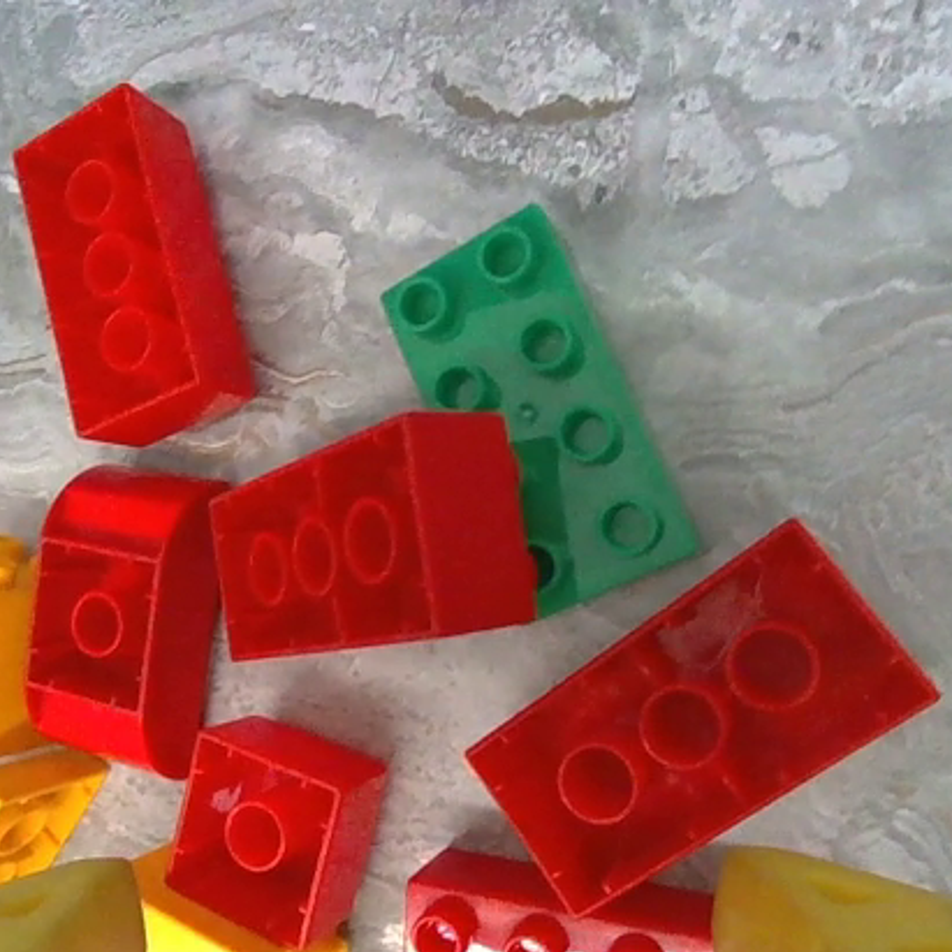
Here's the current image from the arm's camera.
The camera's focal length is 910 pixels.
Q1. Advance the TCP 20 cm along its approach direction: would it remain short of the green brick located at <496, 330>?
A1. no

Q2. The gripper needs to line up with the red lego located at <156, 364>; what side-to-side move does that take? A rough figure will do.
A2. 5 cm to the left, approximately.

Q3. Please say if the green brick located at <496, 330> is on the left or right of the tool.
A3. Hmm, right.

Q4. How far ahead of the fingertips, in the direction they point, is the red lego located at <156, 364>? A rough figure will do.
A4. The red lego located at <156, 364> is 10 cm ahead.

